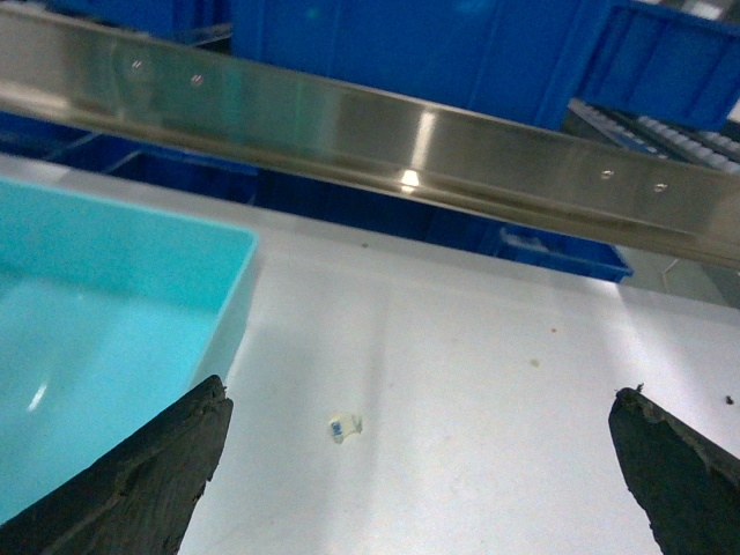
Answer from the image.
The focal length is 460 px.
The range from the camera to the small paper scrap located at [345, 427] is 36.6 centimetres.
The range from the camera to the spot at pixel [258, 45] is 42.3 centimetres.
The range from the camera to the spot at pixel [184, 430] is 8.1 centimetres.
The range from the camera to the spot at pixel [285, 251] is 51.0 centimetres.
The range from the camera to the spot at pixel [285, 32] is 41.8 centimetres.
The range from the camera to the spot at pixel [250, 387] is 37.5 centimetres.
